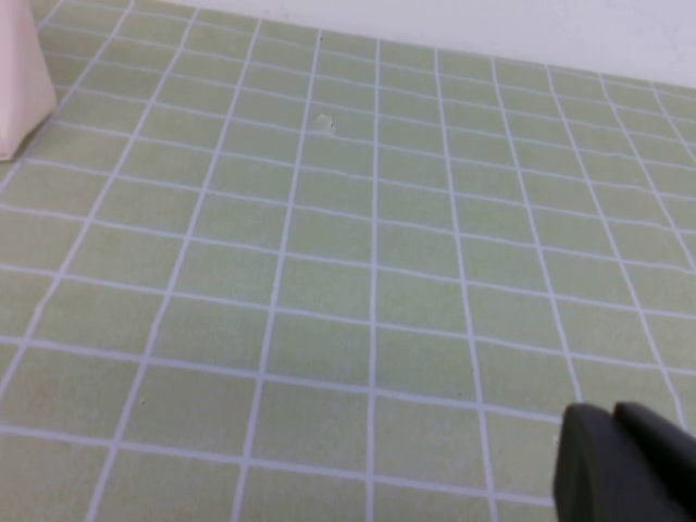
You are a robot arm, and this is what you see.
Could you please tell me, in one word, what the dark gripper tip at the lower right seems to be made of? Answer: Rubber
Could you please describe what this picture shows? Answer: A pale green surface covered with a grid of light lines, with a small pale mark or object towards the back, part of a pinkish-white object at the upper left, and a dark gripper tip at the lower right.
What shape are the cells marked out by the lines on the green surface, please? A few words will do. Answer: Four-sided, like squares
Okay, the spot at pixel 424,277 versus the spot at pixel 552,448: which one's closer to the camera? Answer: the spot at pixel 552,448
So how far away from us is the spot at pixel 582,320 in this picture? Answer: 22.2 cm
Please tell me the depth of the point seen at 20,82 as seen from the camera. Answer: 22.7 cm
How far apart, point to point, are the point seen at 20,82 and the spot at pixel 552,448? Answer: 20.8 cm
